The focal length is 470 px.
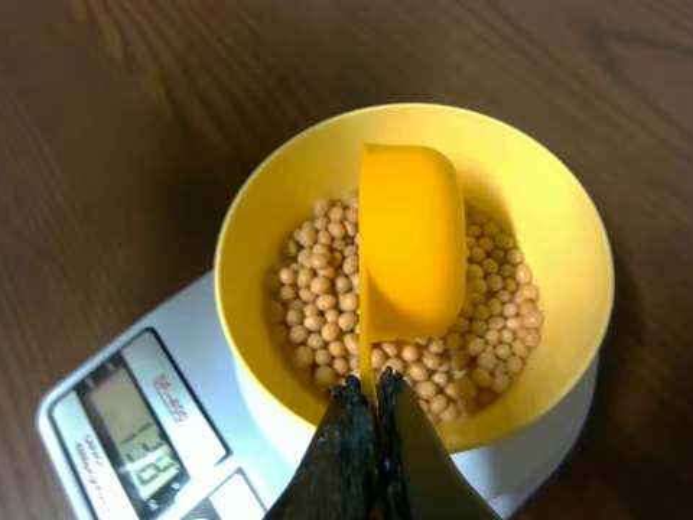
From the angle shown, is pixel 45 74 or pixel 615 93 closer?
pixel 615 93

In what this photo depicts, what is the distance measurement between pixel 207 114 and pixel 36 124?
0.362 feet

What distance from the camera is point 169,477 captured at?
0.178 metres

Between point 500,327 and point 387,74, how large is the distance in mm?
194

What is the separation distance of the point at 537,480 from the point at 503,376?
0.042 metres

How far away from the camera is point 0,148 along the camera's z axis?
0.962ft

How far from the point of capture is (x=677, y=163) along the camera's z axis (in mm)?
246

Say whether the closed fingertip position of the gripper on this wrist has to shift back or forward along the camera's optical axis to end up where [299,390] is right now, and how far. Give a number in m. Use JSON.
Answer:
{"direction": "forward", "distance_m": 0.049}

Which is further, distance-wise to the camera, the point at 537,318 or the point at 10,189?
the point at 10,189

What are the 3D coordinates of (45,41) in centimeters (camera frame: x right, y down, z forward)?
(-21.6, -15.7, 33.8)

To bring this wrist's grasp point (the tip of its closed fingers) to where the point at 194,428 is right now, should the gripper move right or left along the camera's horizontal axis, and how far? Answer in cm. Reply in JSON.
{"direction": "left", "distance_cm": 6.1}

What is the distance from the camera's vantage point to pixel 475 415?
14.7 cm

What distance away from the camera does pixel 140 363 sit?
0.651 ft

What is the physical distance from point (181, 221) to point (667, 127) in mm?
277

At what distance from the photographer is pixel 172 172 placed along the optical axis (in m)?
0.272

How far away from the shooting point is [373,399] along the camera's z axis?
0.302ft

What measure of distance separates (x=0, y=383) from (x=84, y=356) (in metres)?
0.040

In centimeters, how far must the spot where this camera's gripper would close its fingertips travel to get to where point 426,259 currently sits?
4.4

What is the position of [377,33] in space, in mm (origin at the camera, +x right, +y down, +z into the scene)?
(21, -152, 313)

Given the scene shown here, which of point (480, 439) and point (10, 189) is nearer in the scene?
point (480, 439)

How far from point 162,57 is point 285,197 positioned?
21.6 centimetres

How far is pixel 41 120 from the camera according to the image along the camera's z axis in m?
0.301

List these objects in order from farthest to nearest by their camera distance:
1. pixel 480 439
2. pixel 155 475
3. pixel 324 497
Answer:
1. pixel 155 475
2. pixel 480 439
3. pixel 324 497

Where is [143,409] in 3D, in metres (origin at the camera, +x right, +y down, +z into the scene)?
(-0.081, 0.060, 0.190)

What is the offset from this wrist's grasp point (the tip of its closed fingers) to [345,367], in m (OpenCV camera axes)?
(-0.003, 0.001, 0.059)

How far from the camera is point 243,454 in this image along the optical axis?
0.577 ft

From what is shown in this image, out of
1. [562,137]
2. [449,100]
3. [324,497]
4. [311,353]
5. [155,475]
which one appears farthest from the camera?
[449,100]
